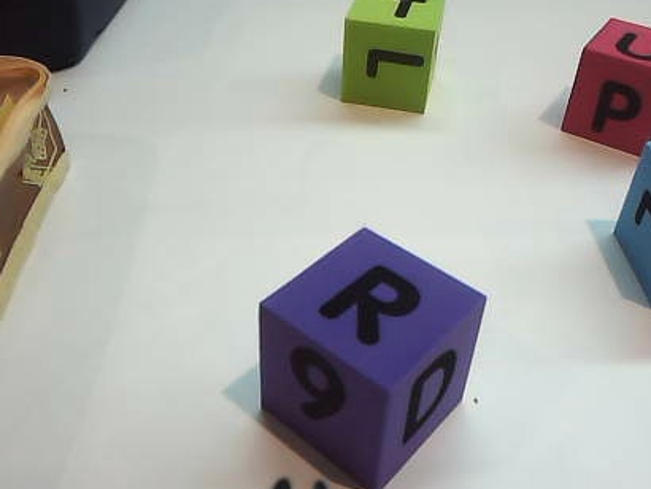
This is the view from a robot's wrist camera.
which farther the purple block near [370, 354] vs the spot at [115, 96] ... the spot at [115, 96]
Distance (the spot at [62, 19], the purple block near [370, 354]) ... 303 millimetres
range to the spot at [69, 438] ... 240 millimetres
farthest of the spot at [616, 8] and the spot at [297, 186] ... the spot at [616, 8]
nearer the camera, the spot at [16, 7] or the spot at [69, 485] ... the spot at [69, 485]
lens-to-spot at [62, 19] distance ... 408 millimetres
